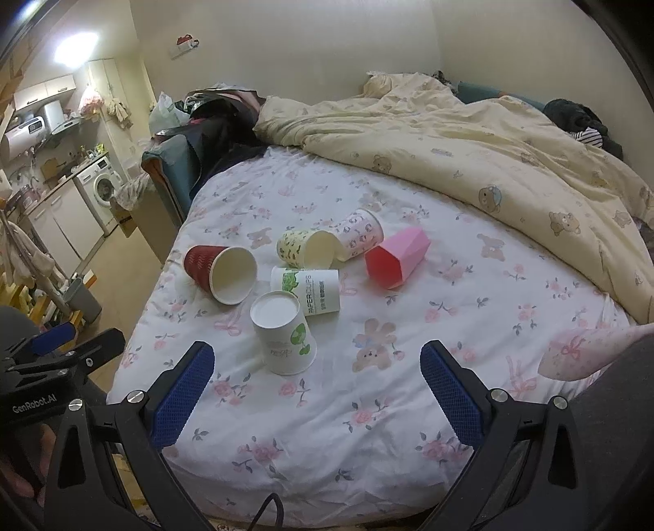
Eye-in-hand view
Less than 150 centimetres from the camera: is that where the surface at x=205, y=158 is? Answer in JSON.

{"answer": true}

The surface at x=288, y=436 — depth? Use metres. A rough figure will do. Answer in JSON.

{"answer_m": 0.21}

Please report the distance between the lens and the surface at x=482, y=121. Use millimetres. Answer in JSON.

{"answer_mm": 621}

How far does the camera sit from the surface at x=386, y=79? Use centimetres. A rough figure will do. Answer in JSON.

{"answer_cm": 106}

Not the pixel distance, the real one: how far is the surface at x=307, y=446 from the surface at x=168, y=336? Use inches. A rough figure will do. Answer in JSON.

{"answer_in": 10}

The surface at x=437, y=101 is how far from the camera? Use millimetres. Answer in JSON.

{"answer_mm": 878}

